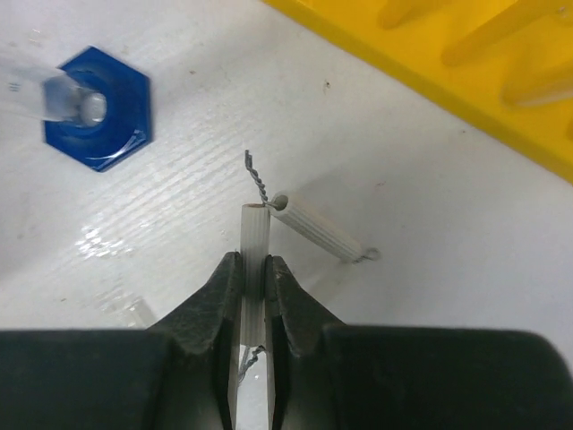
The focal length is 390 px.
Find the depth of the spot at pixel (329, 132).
That's 18.7 cm.

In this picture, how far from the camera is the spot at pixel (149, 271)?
19.0 cm.

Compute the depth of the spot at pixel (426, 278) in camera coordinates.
About 19.6 cm from the camera.

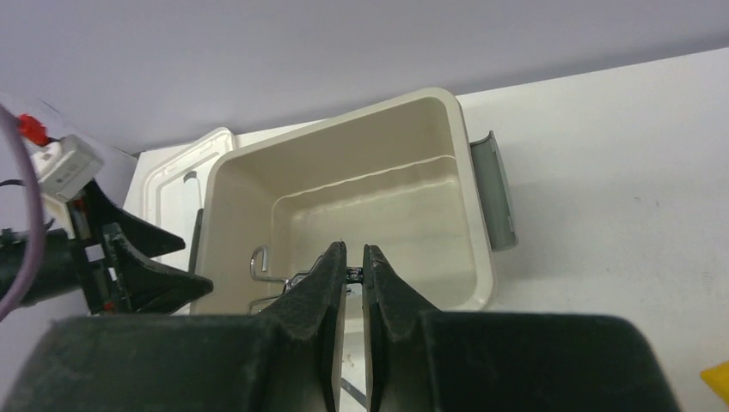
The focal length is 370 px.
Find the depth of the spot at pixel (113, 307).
That's 29.2 cm.

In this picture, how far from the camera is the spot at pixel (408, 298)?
8.9 cm.

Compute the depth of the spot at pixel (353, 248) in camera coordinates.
About 48.4 cm from the camera.

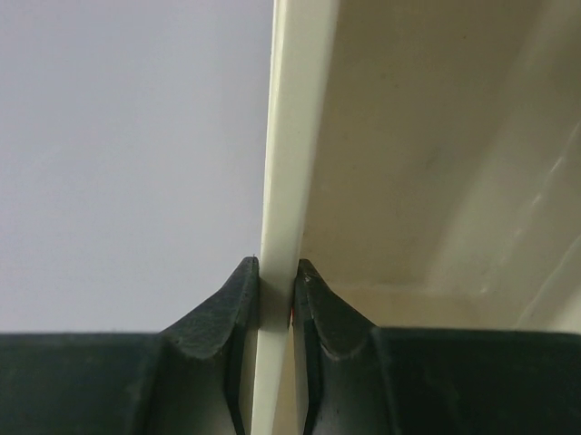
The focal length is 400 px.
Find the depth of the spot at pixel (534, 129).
That's 22.8 cm.

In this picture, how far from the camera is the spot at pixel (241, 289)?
10.7 cm.

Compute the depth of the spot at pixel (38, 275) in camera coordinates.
About 29.0 cm from the camera.

